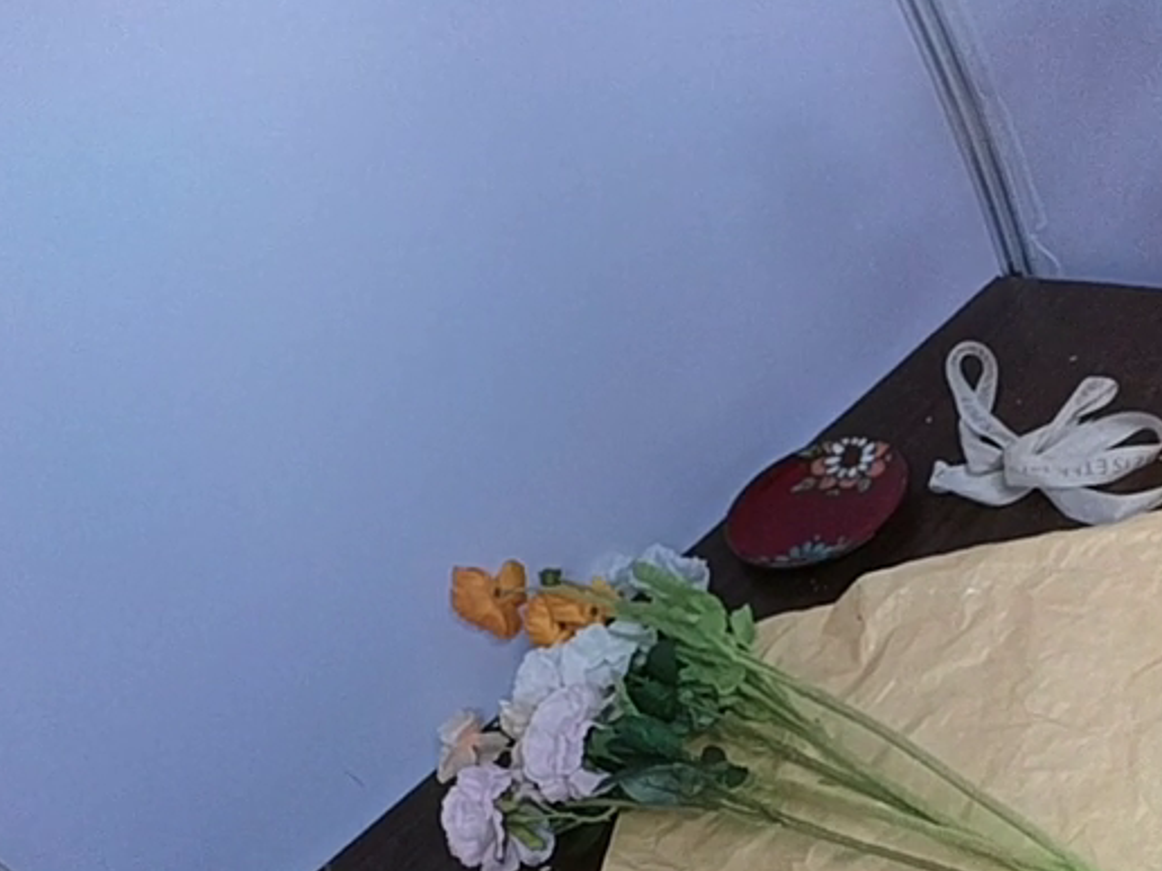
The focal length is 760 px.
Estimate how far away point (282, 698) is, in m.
0.534
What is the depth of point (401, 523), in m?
0.550
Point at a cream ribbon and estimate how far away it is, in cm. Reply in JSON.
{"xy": [1070, 455], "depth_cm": 47.2}
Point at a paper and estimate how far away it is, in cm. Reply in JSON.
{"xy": [1145, 678], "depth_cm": 34.0}
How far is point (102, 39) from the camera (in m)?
0.344
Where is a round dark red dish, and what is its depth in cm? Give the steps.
Location: (825, 498)
Endpoints: (731, 544), (907, 464)
Span in pixels = sqrt((907 - 731)^2 + (544 - 464)^2) = 193 px
Real span: about 15.5 cm
Distance = focal length * real span / span in pixels = 760 * 15.5 / 193 = 61.0 cm
